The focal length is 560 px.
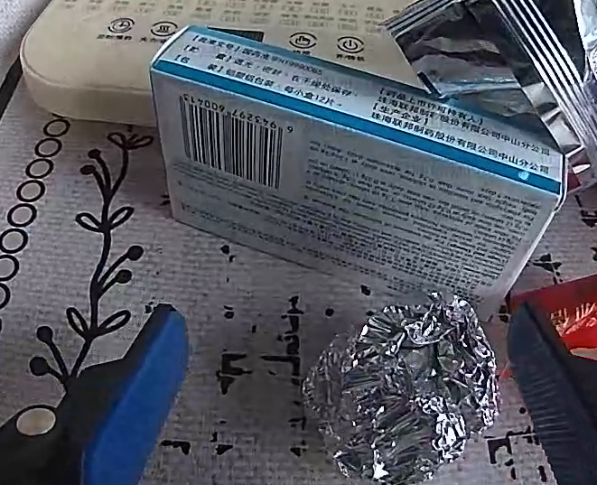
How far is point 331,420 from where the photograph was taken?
128 millimetres

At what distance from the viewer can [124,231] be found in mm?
177

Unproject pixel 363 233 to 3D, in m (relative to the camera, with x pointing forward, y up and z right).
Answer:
(0.149, 0.002, 0.017)

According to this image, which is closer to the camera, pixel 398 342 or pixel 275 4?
pixel 398 342

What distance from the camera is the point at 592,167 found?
12.9 centimetres

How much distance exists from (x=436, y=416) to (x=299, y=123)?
7.4 cm

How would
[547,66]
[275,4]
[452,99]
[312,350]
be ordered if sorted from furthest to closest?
[275,4], [312,350], [452,99], [547,66]

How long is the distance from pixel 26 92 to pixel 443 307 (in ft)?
0.618

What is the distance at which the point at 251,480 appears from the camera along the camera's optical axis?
13.5 cm

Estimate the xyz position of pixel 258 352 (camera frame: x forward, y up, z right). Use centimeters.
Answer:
(15.7, -3.2, -1.2)

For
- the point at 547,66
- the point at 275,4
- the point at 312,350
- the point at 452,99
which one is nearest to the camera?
the point at 547,66

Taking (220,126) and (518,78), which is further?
(220,126)

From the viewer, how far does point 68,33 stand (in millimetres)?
191

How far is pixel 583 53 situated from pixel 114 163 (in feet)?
0.518

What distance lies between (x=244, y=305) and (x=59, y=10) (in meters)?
0.145

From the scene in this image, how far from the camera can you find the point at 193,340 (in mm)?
158

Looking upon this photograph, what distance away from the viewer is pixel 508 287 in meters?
0.146

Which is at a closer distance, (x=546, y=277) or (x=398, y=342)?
(x=398, y=342)

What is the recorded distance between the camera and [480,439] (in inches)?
5.68

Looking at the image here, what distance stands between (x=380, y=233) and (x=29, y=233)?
0.116 meters

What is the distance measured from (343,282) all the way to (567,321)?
69mm

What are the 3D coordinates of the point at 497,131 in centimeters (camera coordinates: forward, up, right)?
(12.4, 2.6, 4.7)

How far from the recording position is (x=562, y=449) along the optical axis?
0.273 feet
